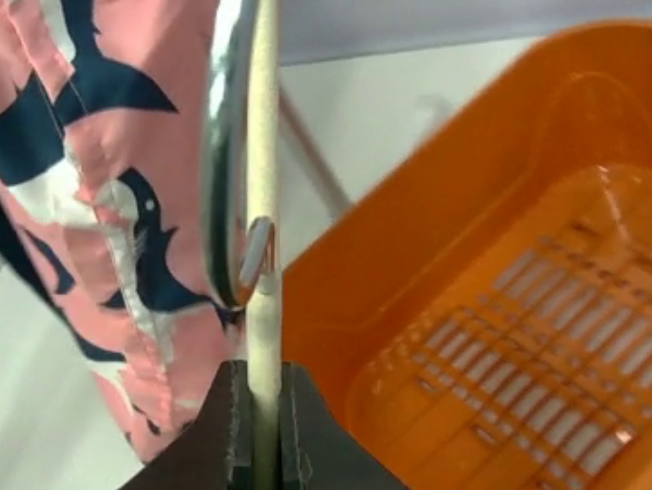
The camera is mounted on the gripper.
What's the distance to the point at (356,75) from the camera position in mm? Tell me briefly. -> Around 902 millimetres.
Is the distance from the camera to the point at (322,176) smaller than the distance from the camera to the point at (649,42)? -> No
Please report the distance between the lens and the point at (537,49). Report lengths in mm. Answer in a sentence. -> It's roughly 564 millimetres from the lens.
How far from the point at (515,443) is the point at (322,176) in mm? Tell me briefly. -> Looks like 289 millimetres.
